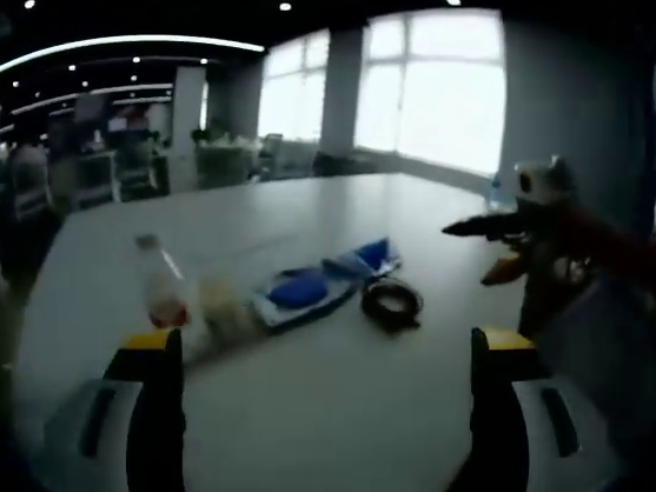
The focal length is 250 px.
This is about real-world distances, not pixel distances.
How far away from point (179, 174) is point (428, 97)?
2.94m

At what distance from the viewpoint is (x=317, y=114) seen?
10.350 feet

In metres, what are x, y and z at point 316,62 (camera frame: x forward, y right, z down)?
(2.909, -0.162, -2.633)

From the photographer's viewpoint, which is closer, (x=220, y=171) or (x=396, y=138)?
(x=220, y=171)

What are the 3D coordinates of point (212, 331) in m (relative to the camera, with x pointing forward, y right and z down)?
(0.321, -0.166, 0.127)

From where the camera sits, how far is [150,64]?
3130mm

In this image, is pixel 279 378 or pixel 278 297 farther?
pixel 278 297

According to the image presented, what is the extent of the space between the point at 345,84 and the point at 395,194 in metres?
2.28

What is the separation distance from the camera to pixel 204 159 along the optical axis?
1.74m

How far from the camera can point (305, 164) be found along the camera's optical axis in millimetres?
2676

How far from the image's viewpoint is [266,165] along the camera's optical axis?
278.3cm

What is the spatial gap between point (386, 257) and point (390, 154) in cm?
230.0

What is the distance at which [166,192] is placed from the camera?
8.365 feet

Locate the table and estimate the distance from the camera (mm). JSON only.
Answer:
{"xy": [325, 420], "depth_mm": 224}

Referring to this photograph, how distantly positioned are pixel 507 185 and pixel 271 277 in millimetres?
2254

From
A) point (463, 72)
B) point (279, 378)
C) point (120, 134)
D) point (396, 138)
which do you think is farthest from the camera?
point (120, 134)

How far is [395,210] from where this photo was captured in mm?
1000

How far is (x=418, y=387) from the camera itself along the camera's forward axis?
268 mm
